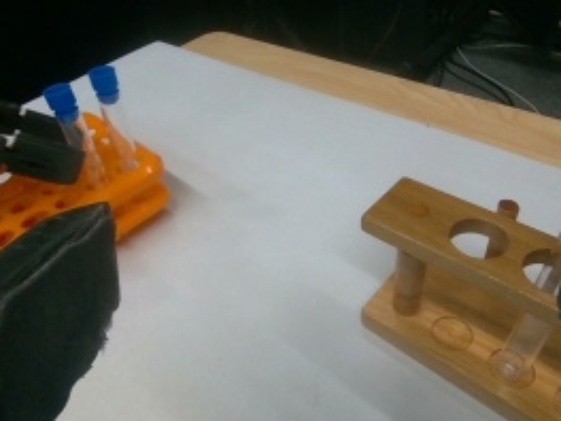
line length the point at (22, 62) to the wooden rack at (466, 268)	1140 mm
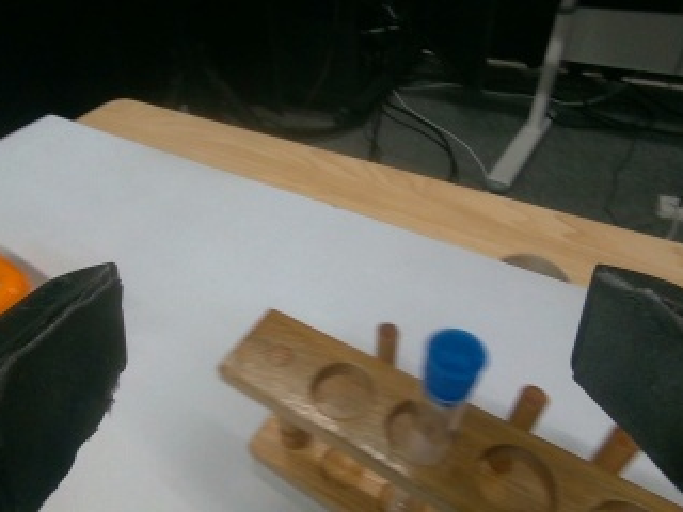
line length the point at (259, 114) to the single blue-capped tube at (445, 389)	1573 mm
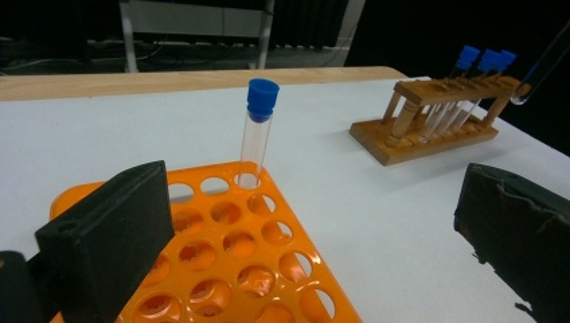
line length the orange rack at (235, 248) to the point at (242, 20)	1782 mm
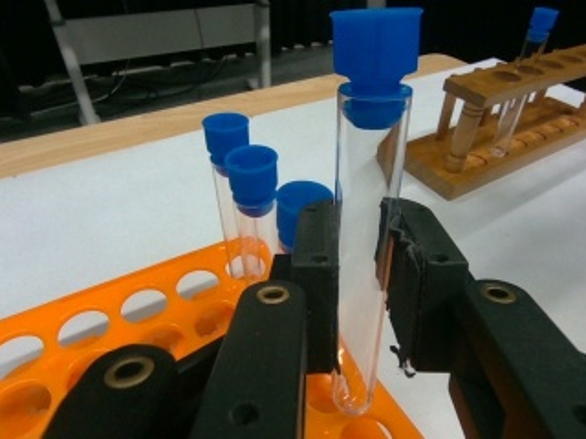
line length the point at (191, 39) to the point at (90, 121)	515 mm
